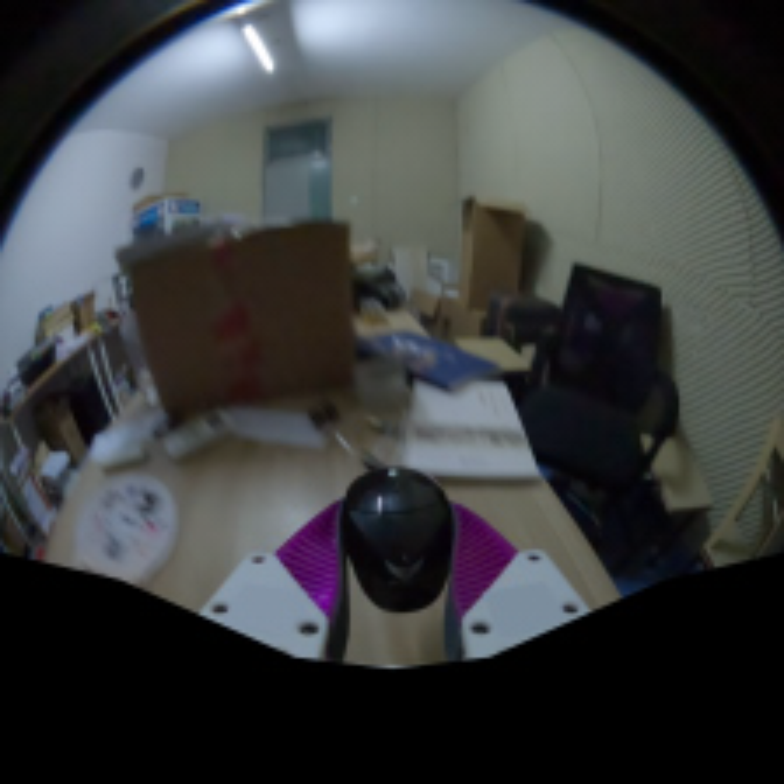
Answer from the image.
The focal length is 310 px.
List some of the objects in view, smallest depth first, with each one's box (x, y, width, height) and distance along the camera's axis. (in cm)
- white paper: [402, 427, 137, 53]; 40.4 cm
- white book: [402, 382, 137, 98]; 43.7 cm
- brown cardboard box: [130, 224, 224, 192]; 47.7 cm
- white paper: [224, 406, 102, 42]; 49.5 cm
- white paper: [413, 382, 112, 52]; 50.6 cm
- blue booklet: [360, 332, 140, 60]; 63.0 cm
- black office chair: [522, 266, 157, 245]; 100.4 cm
- brown cardboard box: [458, 200, 67, 112]; 179.0 cm
- brown cardboard box: [434, 298, 52, 42]; 241.6 cm
- brown cardboard box: [410, 287, 31, 35]; 284.6 cm

